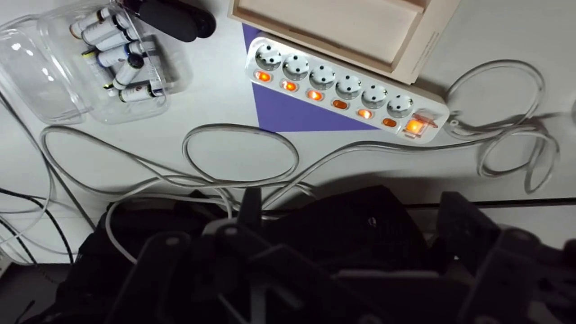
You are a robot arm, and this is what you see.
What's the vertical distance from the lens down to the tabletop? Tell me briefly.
It's 20.2 inches up.
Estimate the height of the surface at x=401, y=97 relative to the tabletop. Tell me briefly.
Its height is 0.9 inches.
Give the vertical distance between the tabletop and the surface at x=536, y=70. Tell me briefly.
It's 0.0 inches up.
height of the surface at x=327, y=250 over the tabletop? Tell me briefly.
It's 6.1 inches up.
